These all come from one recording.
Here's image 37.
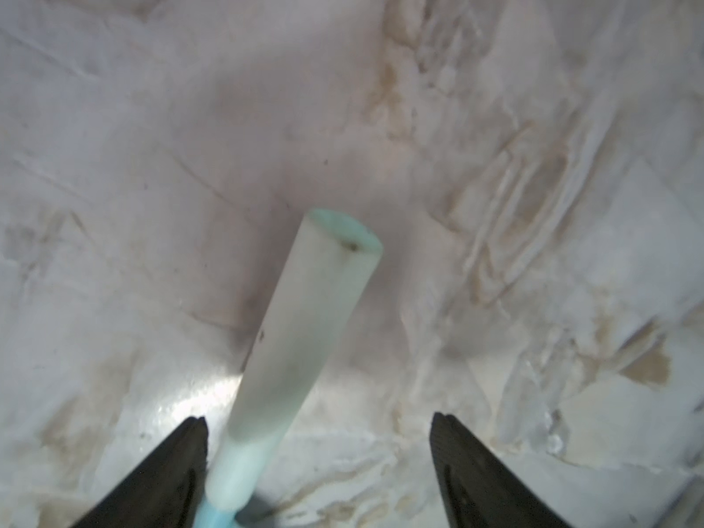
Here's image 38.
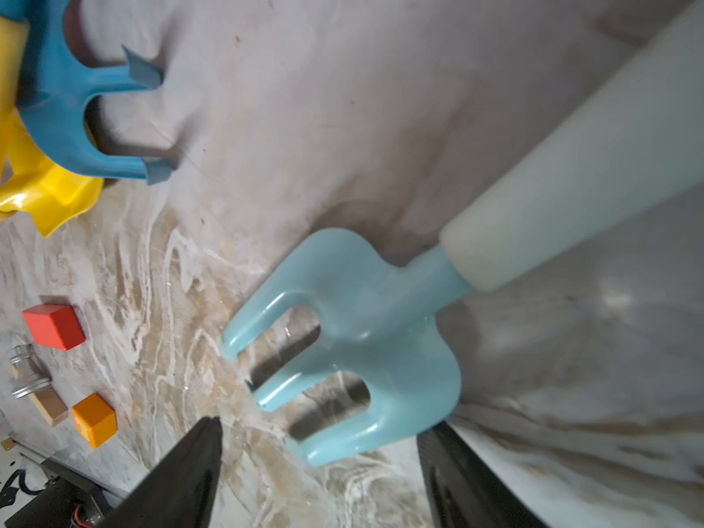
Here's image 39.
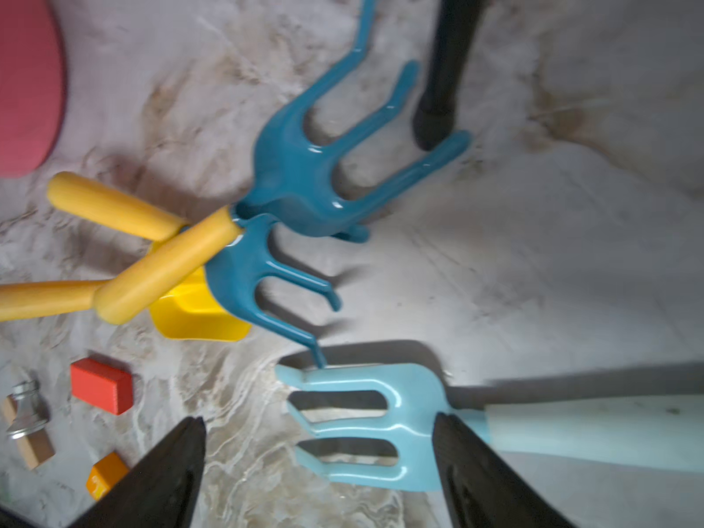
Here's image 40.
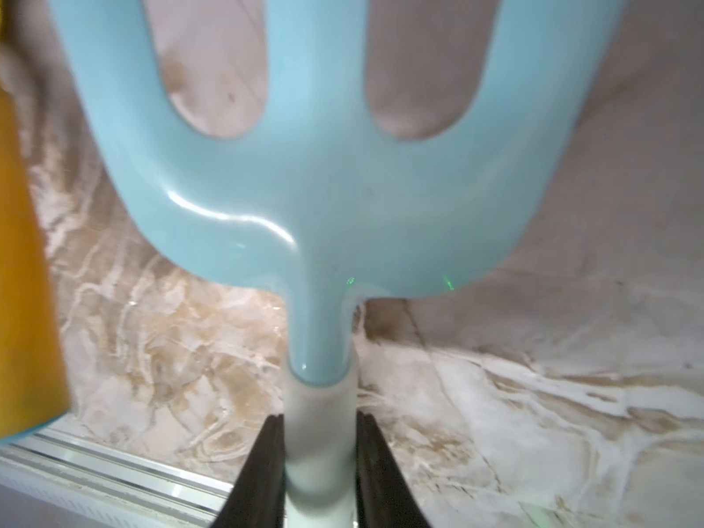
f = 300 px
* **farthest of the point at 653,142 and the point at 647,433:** The point at 647,433
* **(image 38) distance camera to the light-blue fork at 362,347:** 9.5 centimeters
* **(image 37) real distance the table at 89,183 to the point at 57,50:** 3.5 centimeters
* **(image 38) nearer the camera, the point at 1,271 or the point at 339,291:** The point at 339,291
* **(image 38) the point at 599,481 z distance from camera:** 9.0 centimeters
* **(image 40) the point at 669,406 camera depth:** 10.9 centimeters
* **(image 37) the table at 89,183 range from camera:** 8.5 centimeters
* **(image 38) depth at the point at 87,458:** 31.8 centimeters
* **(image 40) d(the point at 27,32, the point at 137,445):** 22.3 centimeters
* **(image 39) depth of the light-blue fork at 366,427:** 16.3 centimeters
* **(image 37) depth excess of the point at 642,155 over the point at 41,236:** 2.4 centimeters
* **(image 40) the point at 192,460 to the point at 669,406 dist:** 23.7 centimeters
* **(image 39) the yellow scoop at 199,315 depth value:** 19.6 centimeters
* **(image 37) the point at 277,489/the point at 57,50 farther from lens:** The point at 277,489
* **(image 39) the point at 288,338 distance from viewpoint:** 17.6 centimeters
